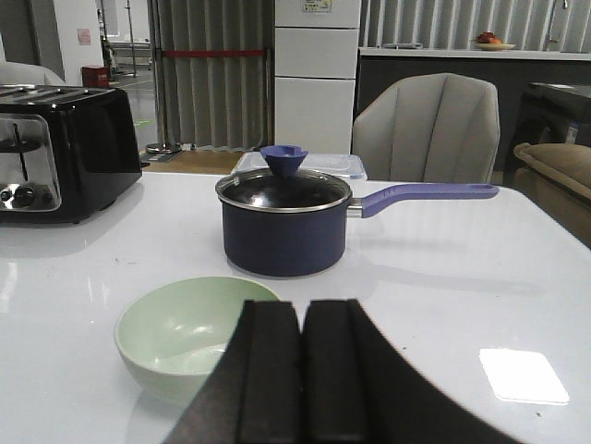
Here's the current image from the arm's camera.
So how far away from us is point (x=287, y=49) in this picture in centimeters? Digits only. -> 322.8
I'd like to know which is nearer the camera: point (x=370, y=303) or point (x=171, y=420). -> point (x=171, y=420)
Is point (x=150, y=276) nearer the camera than point (x=215, y=393) is? -> nope
300 cm — is point (x=445, y=88) closer than that to the camera? -> yep
depth from camera for point (x=165, y=333)
I need it in centimeters. Digits only. -> 42.9
